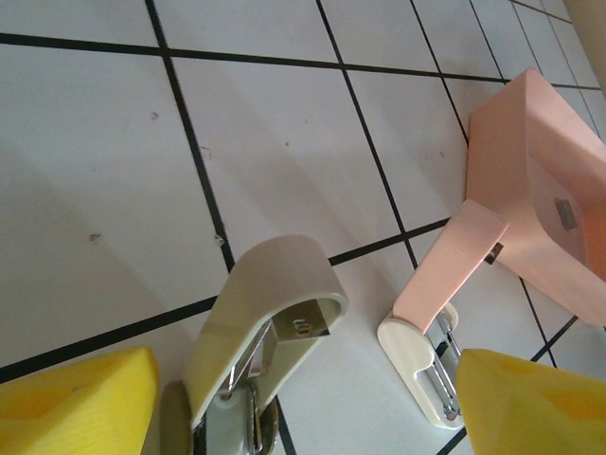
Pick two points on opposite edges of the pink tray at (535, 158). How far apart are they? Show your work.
Real size: about 14.3 cm
Opposite edges: (535, 70), (535, 285)
Apparent size = 285 - 70 = 215 px
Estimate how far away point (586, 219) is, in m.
0.335
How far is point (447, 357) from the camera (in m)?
0.165
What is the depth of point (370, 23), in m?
0.236
